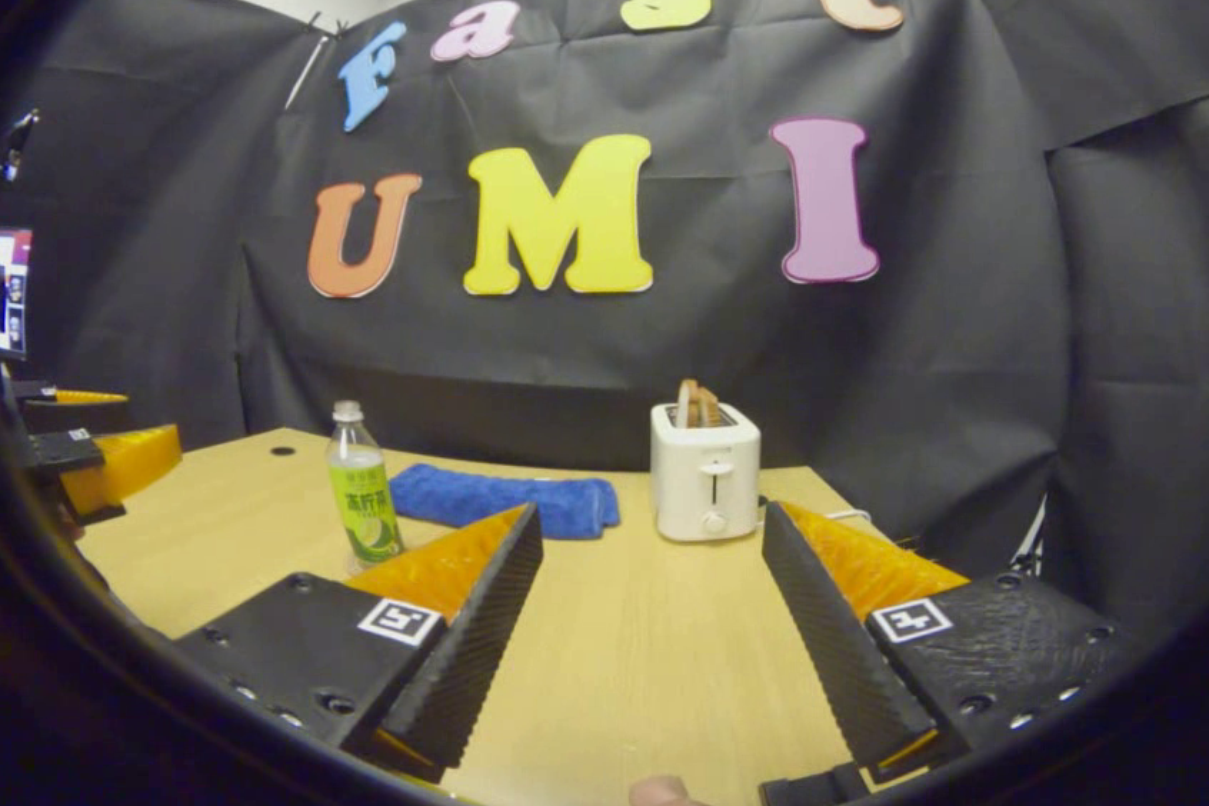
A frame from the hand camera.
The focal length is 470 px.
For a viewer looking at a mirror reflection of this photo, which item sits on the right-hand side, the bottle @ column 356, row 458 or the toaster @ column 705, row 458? The bottle.
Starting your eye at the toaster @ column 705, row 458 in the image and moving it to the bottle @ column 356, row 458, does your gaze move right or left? Left.
